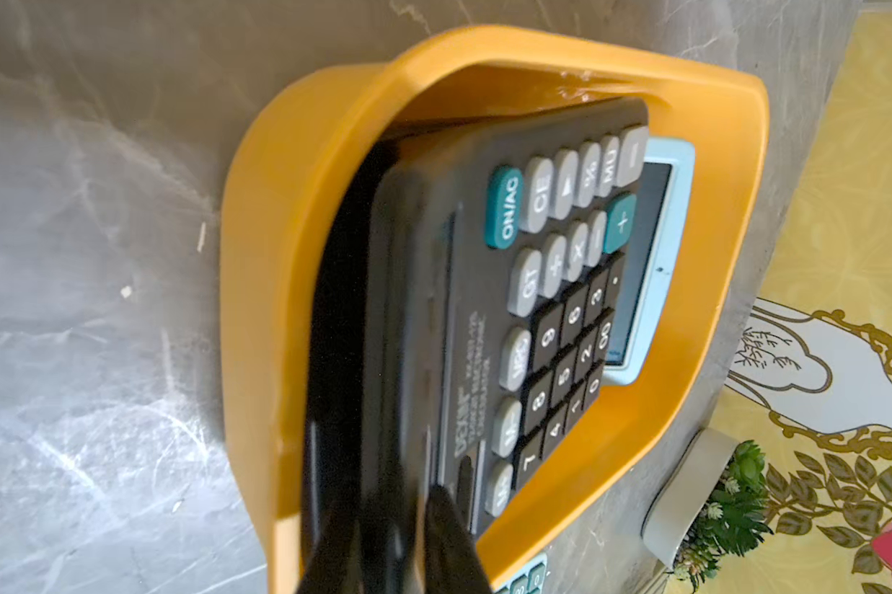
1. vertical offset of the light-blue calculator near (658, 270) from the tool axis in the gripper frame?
You'd move 1.1 inches down.
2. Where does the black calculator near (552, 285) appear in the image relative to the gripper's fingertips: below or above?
The black calculator near (552, 285) appears above the gripper's fingertips in the image.
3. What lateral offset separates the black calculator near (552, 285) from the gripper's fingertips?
Should be 1.8 inches right.
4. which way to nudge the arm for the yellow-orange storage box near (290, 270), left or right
Left, I think.
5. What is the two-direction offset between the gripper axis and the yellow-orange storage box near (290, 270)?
It's 0.6 inches left and 1.9 inches up.
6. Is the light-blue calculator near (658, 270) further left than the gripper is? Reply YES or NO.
NO.
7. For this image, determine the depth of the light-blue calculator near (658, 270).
Somewhere near 9.0 inches.
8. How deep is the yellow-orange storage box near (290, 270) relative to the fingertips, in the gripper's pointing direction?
About 0.3 inches along the axis.
